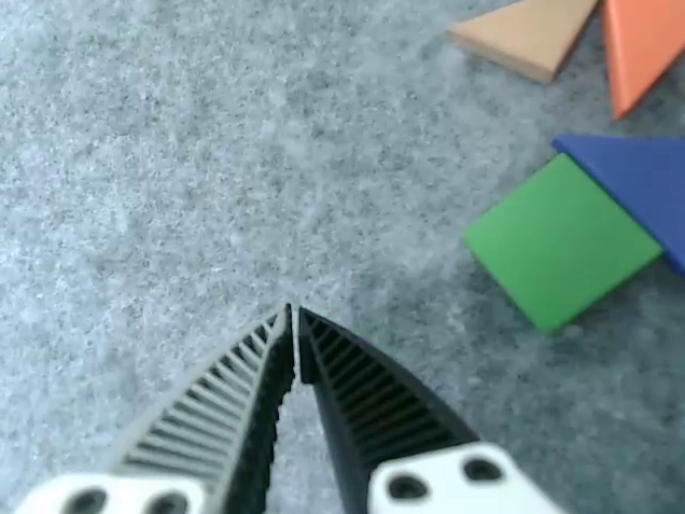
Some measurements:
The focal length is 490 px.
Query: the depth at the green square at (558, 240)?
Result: Approximately 13 centimetres.
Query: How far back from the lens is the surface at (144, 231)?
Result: Approximately 17 centimetres.
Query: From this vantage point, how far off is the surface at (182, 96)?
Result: Approximately 18 centimetres.
